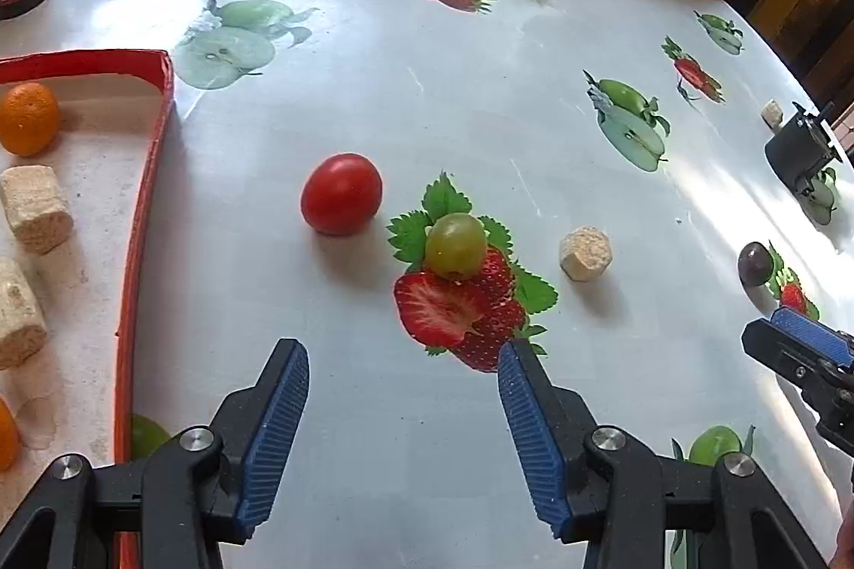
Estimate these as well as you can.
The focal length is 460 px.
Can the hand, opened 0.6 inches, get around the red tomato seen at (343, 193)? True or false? false
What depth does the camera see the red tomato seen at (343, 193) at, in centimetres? Close to 17.7 centimetres.
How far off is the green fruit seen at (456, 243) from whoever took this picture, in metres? Depth: 0.182 metres.
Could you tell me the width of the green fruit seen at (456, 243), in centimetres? 2.5 centimetres, roughly.
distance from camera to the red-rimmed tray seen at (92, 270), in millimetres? Depth: 158 millimetres.
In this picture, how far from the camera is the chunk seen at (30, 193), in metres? Somewhere near 0.139 metres.
